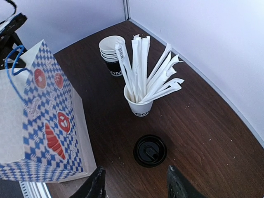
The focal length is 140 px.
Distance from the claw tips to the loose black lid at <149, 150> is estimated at 292 mm.
